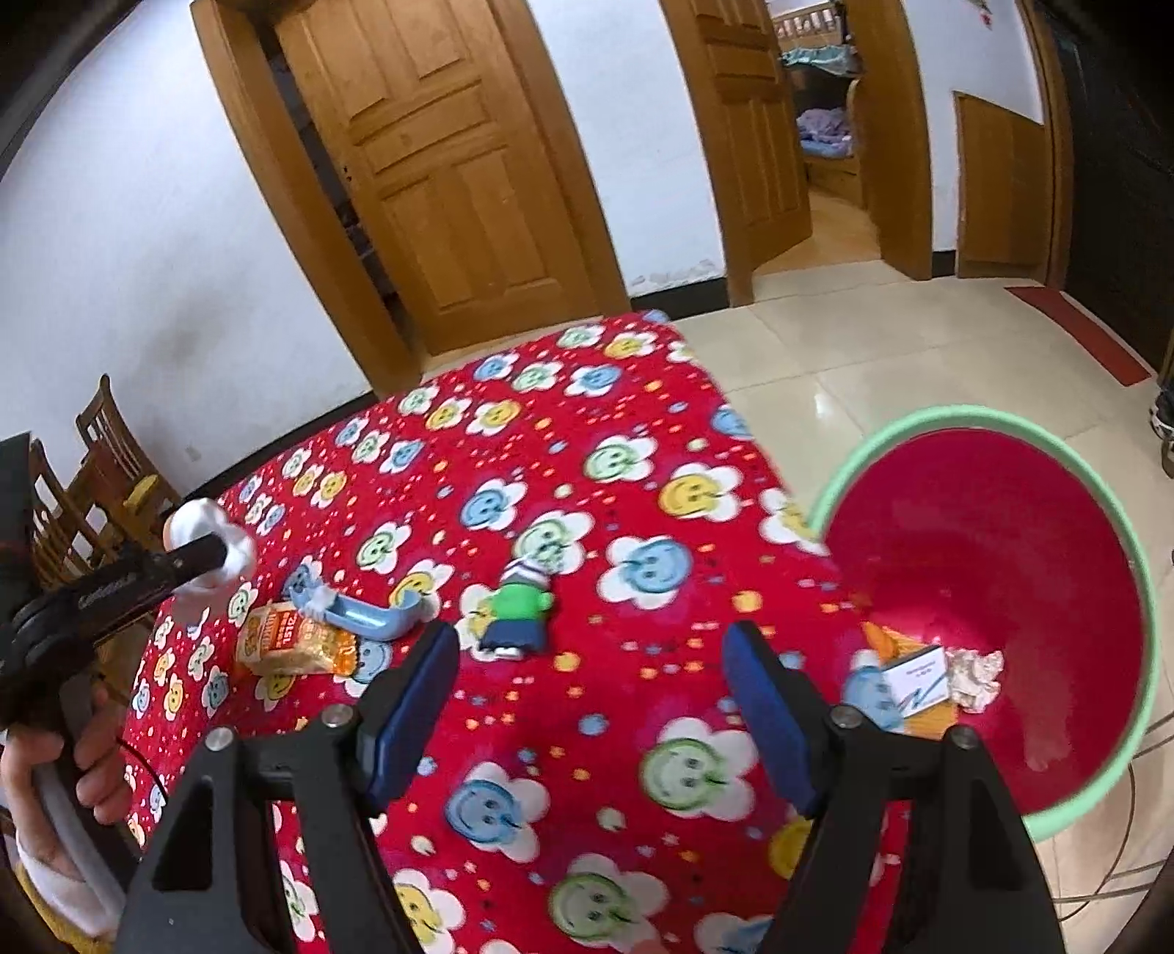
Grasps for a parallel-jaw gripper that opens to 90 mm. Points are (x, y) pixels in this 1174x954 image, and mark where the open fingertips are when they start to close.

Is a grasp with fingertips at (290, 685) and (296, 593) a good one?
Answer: Yes

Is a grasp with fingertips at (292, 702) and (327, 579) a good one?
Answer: Yes

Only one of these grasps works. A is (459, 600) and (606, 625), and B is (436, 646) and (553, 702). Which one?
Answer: A

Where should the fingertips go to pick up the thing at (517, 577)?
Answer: [[482, 599], [577, 613]]

